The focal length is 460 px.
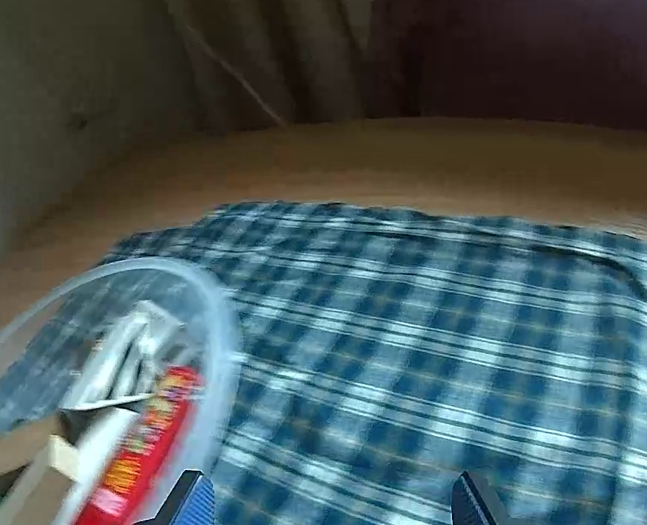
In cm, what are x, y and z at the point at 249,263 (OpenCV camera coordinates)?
(-4.6, 0.0, 28.8)

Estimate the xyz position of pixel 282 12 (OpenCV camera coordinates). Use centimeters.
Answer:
(-6.3, -38.7, 62.5)

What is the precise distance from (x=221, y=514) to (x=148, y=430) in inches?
1.71

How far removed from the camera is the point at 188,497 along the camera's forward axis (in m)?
0.090

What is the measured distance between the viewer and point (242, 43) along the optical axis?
2.100 ft

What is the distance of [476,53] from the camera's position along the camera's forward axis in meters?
0.426

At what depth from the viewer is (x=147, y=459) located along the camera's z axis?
5.92 inches

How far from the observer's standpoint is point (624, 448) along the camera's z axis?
128 millimetres

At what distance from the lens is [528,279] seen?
21.0 cm

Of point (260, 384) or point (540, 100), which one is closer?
point (260, 384)

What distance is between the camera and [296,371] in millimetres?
204

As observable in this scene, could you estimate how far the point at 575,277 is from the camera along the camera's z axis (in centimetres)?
20.3

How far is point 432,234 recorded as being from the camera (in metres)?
0.257

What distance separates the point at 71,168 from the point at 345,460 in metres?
0.620

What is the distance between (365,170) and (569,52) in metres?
0.240

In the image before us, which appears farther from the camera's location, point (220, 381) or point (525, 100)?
point (525, 100)

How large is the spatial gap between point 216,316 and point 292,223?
5.09 inches

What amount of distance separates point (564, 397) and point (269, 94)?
634 mm

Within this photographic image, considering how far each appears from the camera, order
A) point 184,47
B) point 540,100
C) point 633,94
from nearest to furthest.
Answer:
point 633,94 → point 540,100 → point 184,47

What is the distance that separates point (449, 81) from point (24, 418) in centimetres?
49.9

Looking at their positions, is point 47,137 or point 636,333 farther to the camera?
point 47,137

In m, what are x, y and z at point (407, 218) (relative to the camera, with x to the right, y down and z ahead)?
(0.051, -0.027, 0.277)

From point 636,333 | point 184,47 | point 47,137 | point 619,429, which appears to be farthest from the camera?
point 184,47
